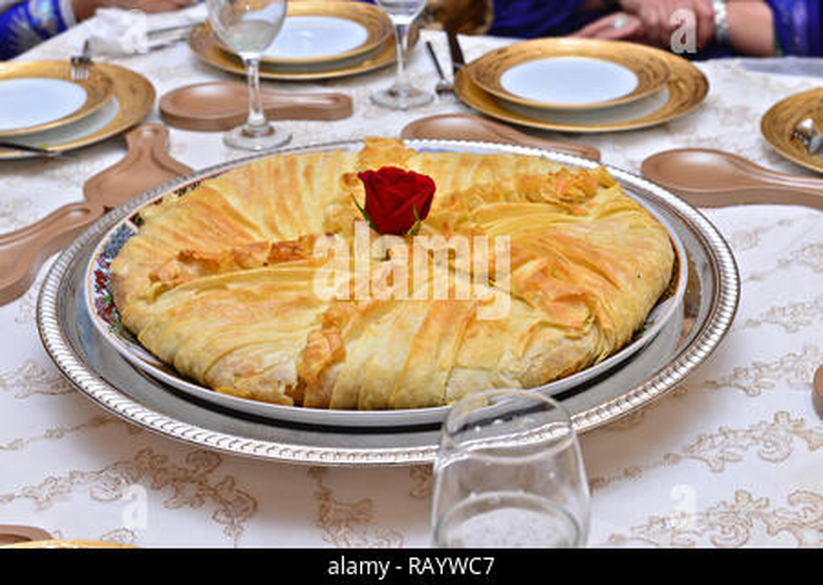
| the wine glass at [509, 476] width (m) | 0.10 |
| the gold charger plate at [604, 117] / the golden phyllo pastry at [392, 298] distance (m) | 0.61 |
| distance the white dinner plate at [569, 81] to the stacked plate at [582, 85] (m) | 0.02 |
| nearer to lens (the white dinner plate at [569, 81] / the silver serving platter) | silver serving platter |
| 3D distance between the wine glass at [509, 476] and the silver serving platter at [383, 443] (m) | 0.19 |
